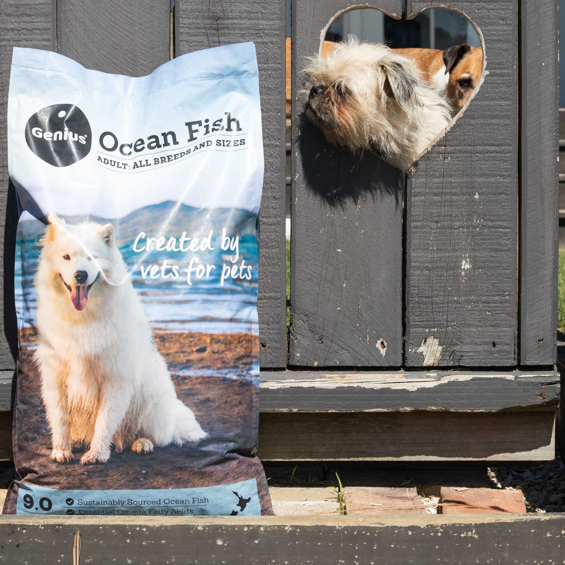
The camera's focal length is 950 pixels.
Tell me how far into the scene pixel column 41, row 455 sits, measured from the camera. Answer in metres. 1.29
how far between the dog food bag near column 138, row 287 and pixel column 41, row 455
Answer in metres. 0.27
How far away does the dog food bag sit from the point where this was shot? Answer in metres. 1.28
